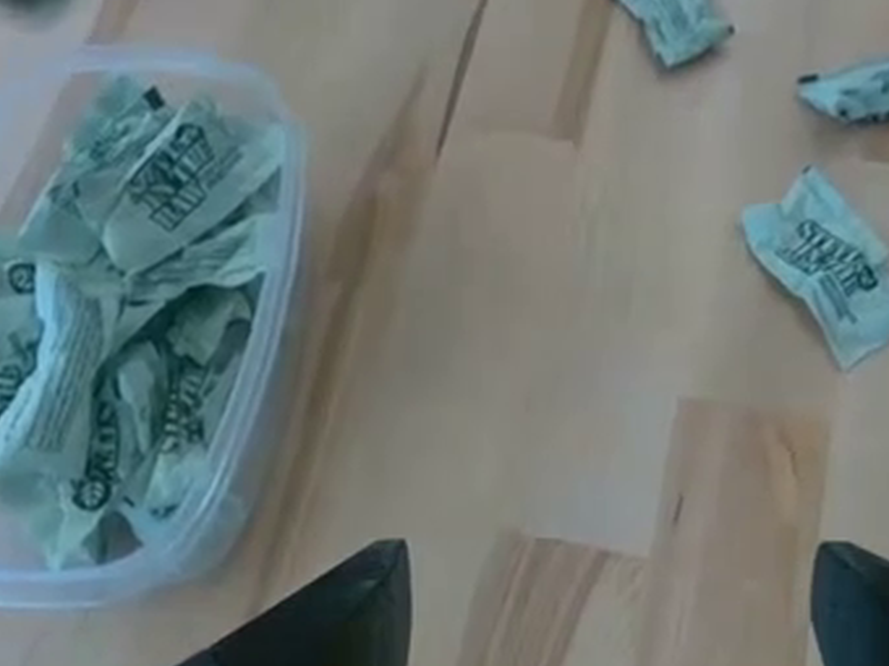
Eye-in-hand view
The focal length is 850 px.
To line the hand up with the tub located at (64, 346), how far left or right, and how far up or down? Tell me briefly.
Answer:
You'd go 4.6 inches to the left and 0.3 inches up.
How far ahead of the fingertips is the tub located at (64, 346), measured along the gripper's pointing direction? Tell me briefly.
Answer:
Close to 3.5 inches.
